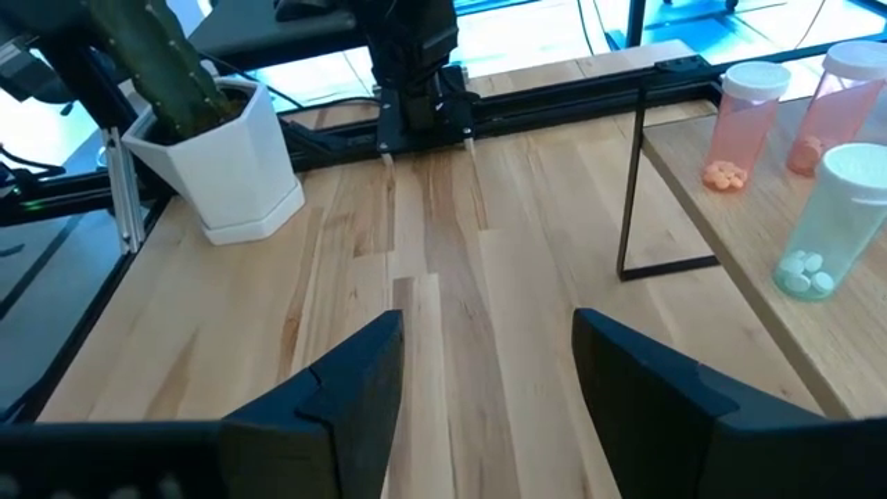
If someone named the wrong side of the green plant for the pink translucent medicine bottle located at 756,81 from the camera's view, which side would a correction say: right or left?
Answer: right
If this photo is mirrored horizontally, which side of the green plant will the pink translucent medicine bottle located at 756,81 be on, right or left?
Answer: left
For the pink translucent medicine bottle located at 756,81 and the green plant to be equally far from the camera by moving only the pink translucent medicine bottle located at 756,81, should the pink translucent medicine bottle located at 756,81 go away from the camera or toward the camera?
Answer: away from the camera
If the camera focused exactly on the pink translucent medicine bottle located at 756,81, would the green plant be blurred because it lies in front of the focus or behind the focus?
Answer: behind the focus
